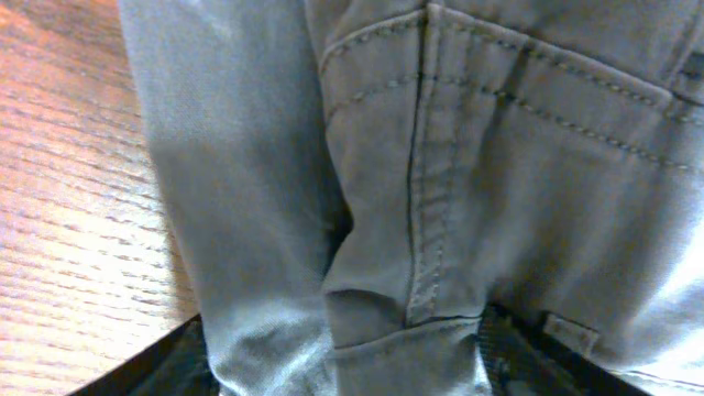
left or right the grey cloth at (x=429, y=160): right
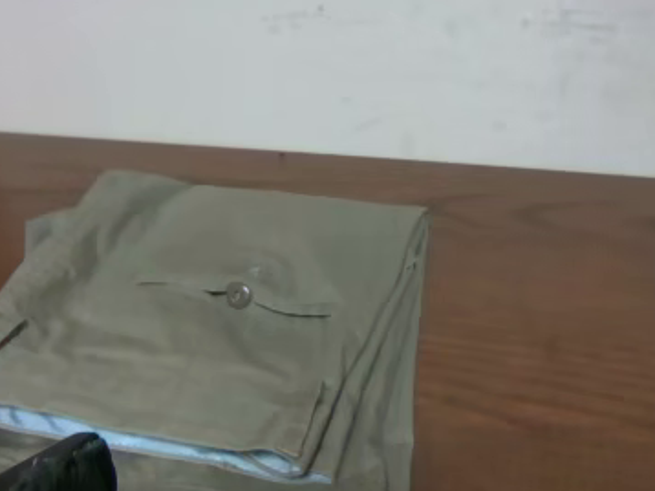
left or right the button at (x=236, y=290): left
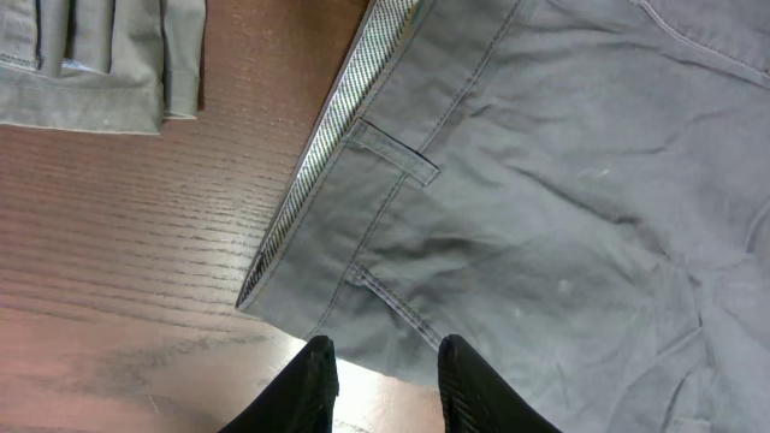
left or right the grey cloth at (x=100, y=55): left
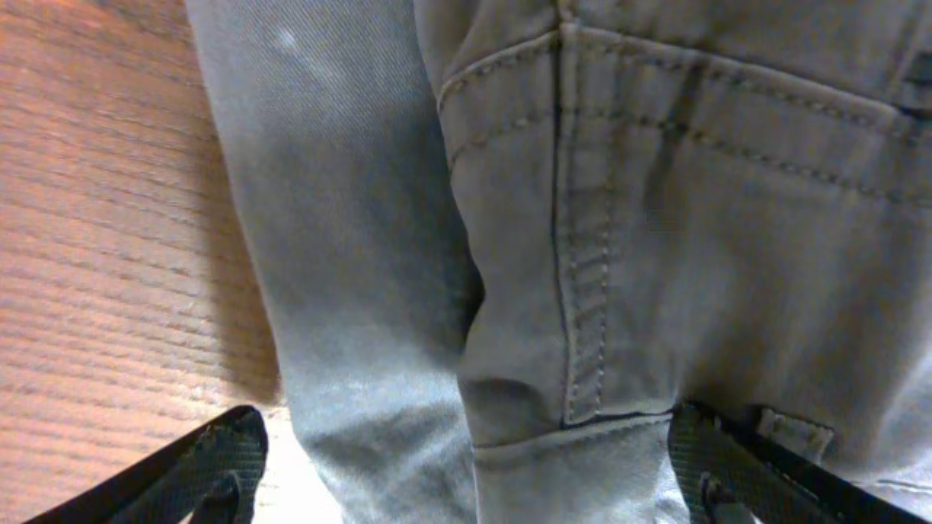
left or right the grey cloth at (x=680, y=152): right
